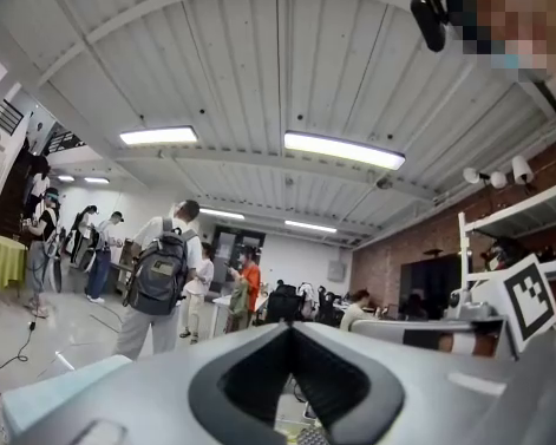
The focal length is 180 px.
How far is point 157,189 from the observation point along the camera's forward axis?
152.89 inches

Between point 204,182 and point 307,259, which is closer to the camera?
point 204,182

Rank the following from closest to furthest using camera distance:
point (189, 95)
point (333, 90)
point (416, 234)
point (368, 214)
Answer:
point (333, 90) < point (189, 95) < point (416, 234) < point (368, 214)

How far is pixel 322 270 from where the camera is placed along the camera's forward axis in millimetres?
4387

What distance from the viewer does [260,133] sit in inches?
86.40

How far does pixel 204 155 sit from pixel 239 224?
2.534 meters

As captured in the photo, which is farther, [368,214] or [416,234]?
[368,214]

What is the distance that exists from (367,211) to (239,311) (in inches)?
124.15

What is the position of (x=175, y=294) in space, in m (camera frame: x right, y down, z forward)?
(-0.679, 0.462, 1.021)

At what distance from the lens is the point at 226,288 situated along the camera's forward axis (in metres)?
2.873

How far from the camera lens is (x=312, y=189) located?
10.671ft

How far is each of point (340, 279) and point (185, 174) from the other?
4.340m

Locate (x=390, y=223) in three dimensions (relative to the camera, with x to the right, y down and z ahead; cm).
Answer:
(264.9, -0.9, 378.8)

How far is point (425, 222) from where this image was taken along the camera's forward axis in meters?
2.475

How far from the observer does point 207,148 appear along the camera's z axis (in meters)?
2.638

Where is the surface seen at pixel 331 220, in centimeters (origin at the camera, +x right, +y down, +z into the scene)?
(130.4, -6.9, 426.6)

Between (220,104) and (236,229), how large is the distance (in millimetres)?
3674

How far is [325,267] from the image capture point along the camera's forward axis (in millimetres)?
4412

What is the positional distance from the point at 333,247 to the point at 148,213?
4.690 meters

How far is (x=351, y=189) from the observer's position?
2941mm

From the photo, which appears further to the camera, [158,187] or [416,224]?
[158,187]

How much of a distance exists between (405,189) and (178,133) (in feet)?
10.099

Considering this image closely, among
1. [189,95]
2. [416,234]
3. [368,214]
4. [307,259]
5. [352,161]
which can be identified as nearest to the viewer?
[189,95]
